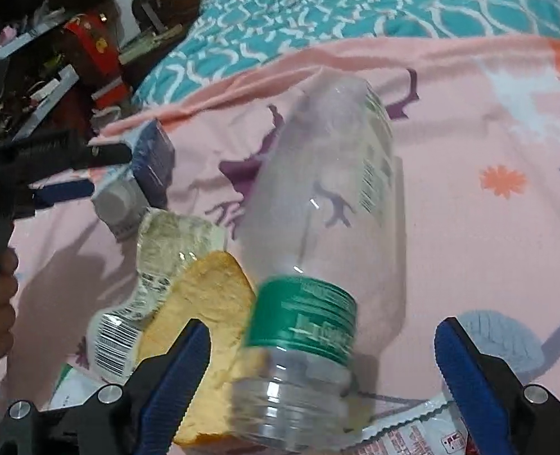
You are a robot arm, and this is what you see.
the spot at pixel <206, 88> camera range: 44.1 centimeters.
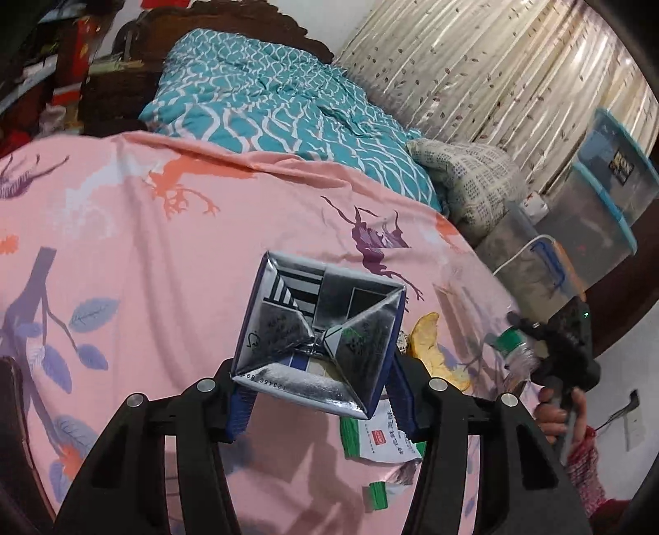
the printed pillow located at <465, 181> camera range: 67.5 centimeters.
